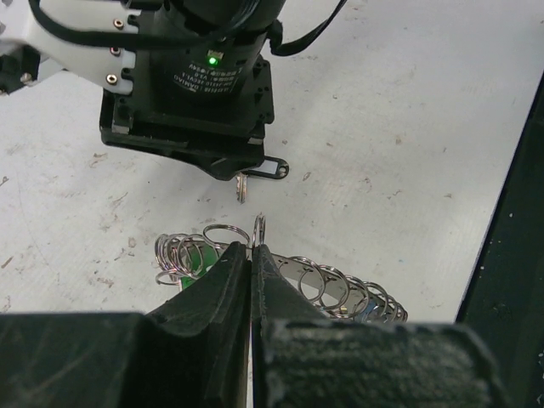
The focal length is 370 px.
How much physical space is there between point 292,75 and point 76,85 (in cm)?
24.8

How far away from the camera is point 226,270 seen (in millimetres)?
109

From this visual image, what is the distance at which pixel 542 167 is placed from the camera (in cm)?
33.4

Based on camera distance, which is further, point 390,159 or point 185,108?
point 390,159

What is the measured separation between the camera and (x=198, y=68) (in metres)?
0.183

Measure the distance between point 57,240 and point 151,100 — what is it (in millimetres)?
199

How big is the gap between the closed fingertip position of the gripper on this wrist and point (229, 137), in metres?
0.106

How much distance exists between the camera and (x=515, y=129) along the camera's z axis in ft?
1.168

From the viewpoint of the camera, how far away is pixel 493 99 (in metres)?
0.376

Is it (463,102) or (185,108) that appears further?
(463,102)

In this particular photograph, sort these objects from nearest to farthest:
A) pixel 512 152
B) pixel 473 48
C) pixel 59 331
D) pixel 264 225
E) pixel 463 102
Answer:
pixel 59 331 → pixel 264 225 → pixel 512 152 → pixel 463 102 → pixel 473 48

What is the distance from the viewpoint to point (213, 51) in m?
0.174

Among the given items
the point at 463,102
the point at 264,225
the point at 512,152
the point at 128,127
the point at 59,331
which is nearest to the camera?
the point at 59,331

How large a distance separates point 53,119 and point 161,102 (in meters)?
0.264

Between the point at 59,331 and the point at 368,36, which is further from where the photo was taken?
the point at 368,36

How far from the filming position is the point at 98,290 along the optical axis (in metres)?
0.299

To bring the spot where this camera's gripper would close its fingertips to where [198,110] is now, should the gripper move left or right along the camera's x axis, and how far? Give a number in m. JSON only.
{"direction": "left", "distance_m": 0.033}

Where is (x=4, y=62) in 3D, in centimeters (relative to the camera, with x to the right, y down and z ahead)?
(-13.2, -7.0, 17.6)

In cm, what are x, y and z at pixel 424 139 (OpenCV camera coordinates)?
(14.6, -6.1, 35.5)

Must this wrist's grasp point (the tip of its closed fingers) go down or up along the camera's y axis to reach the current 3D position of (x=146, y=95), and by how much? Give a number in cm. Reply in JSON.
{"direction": "up", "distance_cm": 7.8}

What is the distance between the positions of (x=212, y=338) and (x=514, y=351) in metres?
0.284

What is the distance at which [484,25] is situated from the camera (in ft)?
1.407

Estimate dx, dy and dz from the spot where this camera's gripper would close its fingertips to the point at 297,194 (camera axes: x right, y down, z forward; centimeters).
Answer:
(3.1, -2.7, 18.4)

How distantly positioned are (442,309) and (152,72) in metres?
0.260

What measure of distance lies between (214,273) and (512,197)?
0.313 meters

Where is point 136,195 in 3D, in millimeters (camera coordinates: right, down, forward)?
(-127, -8, 341)

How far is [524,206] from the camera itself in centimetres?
31.7
